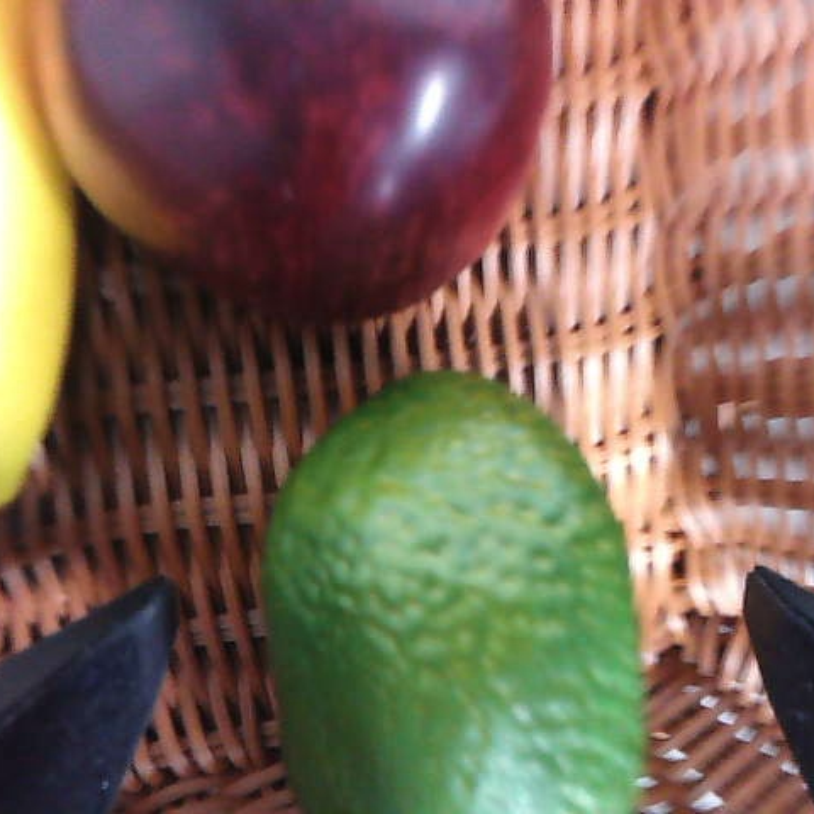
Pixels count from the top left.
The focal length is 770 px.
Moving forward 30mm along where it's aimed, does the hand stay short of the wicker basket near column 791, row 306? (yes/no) No.
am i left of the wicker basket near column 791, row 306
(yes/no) Yes.
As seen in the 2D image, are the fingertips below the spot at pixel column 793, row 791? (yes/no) No.
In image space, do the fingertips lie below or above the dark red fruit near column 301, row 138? Below.
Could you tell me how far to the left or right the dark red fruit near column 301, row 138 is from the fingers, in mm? Left 19mm.
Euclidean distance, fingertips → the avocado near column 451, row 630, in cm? 2.6cm.
